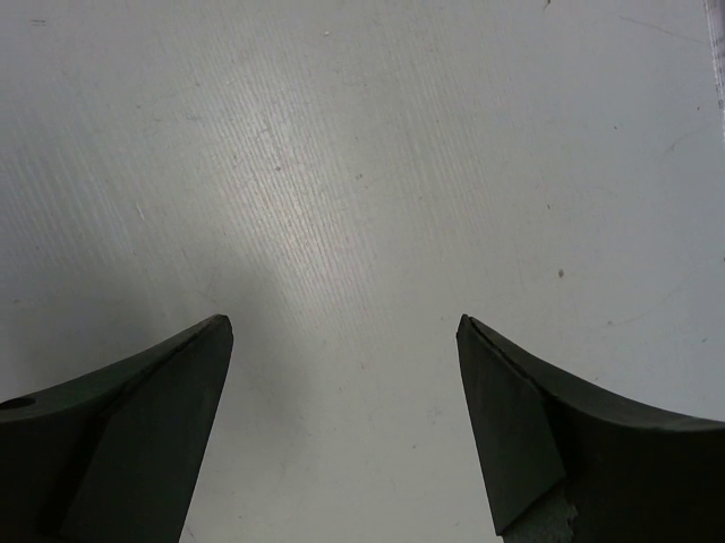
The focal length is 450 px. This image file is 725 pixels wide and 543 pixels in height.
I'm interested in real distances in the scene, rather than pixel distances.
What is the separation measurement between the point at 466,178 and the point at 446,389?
0.514 feet

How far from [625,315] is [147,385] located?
1.334ft

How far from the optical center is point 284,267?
0.922ft

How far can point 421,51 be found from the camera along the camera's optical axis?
0.976 feet

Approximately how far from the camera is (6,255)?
0.754 feet

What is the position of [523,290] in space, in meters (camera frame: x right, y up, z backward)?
(0.126, -0.009, -0.348)

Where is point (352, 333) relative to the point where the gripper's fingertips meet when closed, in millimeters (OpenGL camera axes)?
(0, -21, -152)

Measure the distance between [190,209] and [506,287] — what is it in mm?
232

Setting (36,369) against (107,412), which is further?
(36,369)

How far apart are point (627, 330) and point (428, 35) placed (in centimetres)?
30.0

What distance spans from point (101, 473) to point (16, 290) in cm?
21.1

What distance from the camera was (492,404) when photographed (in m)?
0.112

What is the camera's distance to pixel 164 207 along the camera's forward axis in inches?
9.99

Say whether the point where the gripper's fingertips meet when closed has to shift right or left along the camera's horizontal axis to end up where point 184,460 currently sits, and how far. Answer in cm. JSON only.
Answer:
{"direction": "left", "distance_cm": 3.9}

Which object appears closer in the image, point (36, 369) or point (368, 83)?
point (36, 369)

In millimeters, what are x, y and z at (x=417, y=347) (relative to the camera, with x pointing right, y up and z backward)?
(39, -50, -320)

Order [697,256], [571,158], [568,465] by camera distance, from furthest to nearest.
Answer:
1. [697,256]
2. [571,158]
3. [568,465]

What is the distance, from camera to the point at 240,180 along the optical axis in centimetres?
26.6

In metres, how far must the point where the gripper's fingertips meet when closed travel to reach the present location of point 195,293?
0.148

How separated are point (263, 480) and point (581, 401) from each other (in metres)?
0.260

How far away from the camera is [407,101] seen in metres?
0.298

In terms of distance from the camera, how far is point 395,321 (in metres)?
0.312

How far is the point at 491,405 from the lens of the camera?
0.370 ft

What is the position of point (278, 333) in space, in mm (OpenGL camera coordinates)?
(-54, -35, -284)

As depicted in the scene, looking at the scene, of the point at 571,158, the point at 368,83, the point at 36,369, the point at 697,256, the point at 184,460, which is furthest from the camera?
the point at 697,256

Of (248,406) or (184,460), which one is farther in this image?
(248,406)

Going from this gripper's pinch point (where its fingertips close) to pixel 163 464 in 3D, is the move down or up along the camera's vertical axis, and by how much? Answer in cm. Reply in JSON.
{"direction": "down", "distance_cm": 2.6}
